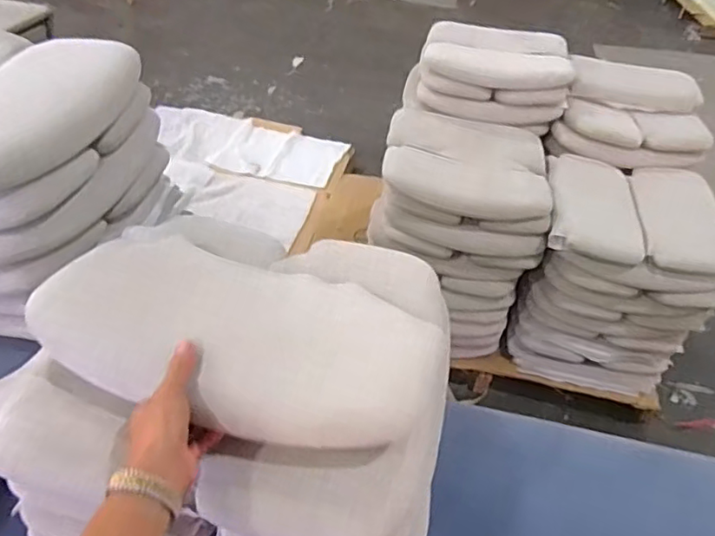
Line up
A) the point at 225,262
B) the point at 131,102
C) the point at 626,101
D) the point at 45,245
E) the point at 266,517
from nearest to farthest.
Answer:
the point at 266,517
the point at 225,262
the point at 45,245
the point at 131,102
the point at 626,101

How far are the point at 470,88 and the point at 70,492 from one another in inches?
62.42

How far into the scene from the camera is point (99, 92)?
899 mm

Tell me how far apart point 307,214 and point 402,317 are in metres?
1.817

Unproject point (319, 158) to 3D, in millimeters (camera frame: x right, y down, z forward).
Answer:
(-173, -502, 2695)

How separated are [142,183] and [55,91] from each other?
0.687ft

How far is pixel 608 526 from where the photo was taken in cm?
79.8

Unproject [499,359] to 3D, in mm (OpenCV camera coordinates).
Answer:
(451, 291, 1872)

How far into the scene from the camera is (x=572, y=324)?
5.653ft

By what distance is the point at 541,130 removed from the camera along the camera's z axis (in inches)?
72.87

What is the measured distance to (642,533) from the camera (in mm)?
788

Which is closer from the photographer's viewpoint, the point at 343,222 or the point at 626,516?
the point at 626,516

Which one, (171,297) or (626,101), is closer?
(171,297)

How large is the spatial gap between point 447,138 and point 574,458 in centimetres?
109.2

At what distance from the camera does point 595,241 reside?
149.1 centimetres

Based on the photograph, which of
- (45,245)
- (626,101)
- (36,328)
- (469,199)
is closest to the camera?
(36,328)

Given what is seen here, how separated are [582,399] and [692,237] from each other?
24.19 inches

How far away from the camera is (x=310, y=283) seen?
704mm

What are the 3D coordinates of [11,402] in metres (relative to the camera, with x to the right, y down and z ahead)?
(-0.361, 0.140, 0.614)

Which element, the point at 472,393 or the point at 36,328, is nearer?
the point at 36,328

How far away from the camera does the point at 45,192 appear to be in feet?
2.647

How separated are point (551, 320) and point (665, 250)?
0.391 metres

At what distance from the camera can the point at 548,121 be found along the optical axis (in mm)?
1817
